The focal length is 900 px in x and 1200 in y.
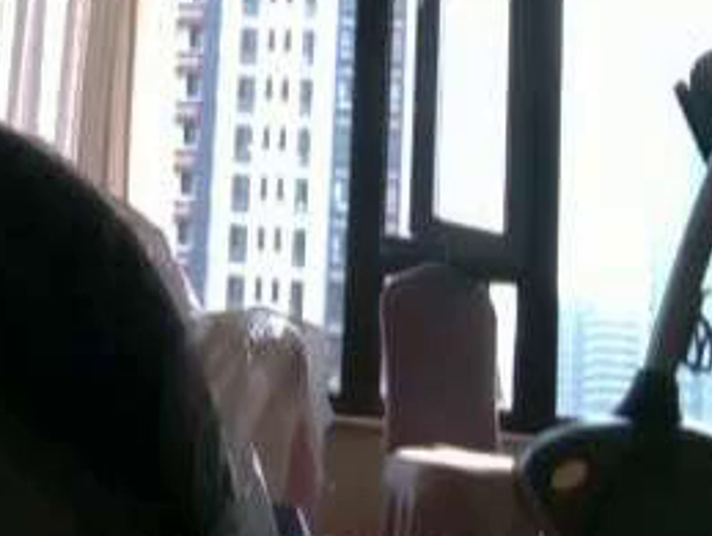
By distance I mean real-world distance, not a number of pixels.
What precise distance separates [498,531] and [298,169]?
1270 millimetres

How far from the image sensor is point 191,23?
3376 millimetres

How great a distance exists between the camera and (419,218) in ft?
10.413

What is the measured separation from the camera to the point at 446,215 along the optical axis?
11.244 feet

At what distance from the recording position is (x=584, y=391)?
3.407m

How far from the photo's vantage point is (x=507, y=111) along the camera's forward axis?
11.461 feet

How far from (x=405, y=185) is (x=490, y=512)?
3.555ft

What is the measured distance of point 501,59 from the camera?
3510mm

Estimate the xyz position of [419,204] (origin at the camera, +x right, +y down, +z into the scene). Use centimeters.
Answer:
(19.9, -16.4, 316.5)

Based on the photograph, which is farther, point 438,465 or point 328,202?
point 328,202

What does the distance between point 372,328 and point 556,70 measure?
3.274 ft

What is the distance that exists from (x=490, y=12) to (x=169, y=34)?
1.214 meters

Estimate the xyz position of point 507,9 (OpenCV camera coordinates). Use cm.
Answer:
(54.6, -73.1, 353.2)

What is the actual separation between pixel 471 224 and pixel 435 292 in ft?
1.224

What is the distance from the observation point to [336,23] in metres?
3.452

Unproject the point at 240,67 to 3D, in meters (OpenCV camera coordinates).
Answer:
(-0.444, -0.575, 3.387)

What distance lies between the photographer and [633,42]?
3.570 metres

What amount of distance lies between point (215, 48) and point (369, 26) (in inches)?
23.02

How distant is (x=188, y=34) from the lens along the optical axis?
3.371 meters
